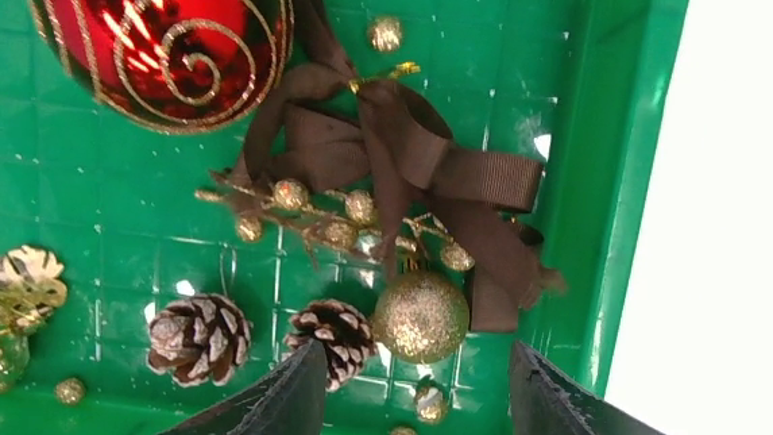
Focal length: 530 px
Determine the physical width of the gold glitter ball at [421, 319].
36 millimetres
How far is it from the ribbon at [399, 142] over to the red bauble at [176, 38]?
75 millimetres
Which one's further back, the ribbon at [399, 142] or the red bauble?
the ribbon
